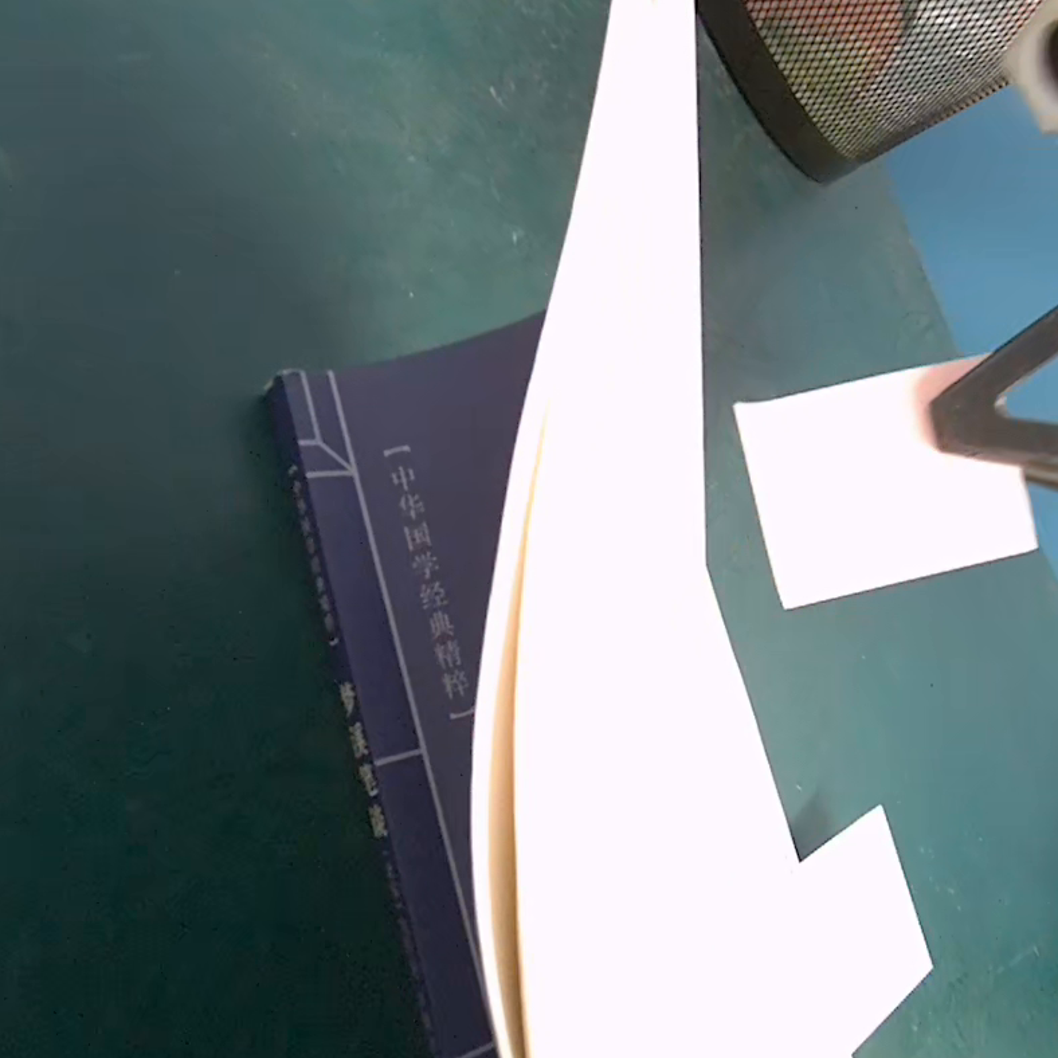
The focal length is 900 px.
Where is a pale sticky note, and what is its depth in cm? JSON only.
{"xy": [872, 510], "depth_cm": 24.9}
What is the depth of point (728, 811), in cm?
23.3
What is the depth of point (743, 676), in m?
0.26
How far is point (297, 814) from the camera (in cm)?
14.3
